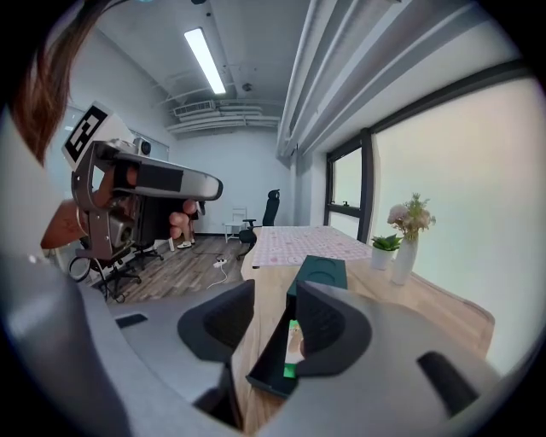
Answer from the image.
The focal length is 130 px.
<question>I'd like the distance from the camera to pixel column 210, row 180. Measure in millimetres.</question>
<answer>114 mm</answer>
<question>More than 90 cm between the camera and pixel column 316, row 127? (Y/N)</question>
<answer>Y</answer>
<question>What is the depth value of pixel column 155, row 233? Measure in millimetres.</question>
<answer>113 mm</answer>
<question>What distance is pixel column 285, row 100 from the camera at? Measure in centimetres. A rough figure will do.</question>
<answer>219 cm</answer>
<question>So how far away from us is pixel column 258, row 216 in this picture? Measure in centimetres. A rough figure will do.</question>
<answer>311 cm</answer>
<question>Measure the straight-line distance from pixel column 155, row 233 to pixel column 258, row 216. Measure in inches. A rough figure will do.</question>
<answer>118 in</answer>
